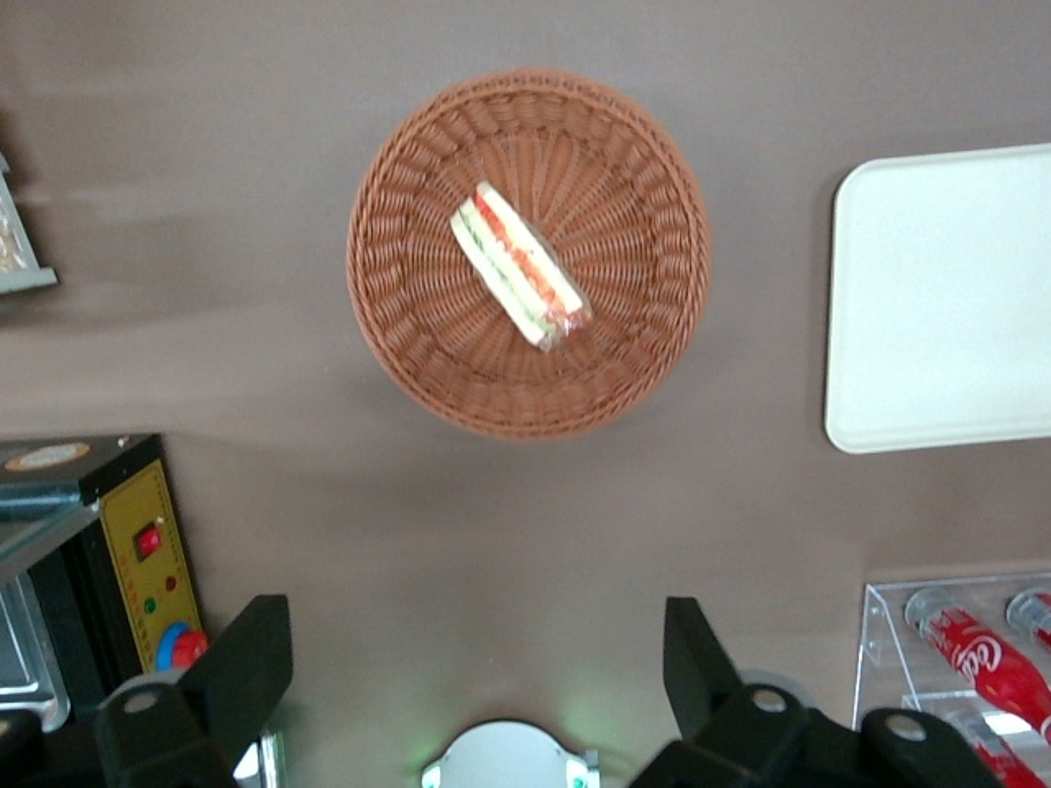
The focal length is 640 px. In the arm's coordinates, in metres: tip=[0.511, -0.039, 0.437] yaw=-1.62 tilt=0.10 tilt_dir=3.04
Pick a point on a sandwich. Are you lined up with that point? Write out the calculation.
Sandwich: at (519, 266)
Going straight down, the gripper lands at: (515, 335)
Gap right in the picture ≈ 0.005 m
Gap up in the picture ≈ 0.065 m
Picture right, in the arm's axes = (cos(yaw), sin(yaw)) = (cos(-1.62), sin(-1.62)) = (-0.049, -0.999)
Picture up, in the arm's axes = (-sin(yaw), cos(yaw)) = (0.999, -0.049)
Move = gap right × picture right + gap up × picture up = 0.005 × (-0.049, -0.999) + 0.065 × (0.999, -0.049) = (0.065, -0.008) m
Target = tip + move = (0.511, -0.039) + (0.065, -0.008) = (0.576, -0.047) m
Length of the move = √(0.065² + (-0.008)²) = 0.065 m
Lined up (within 0.02 m)? 0.065 ≥ 0.02, so no
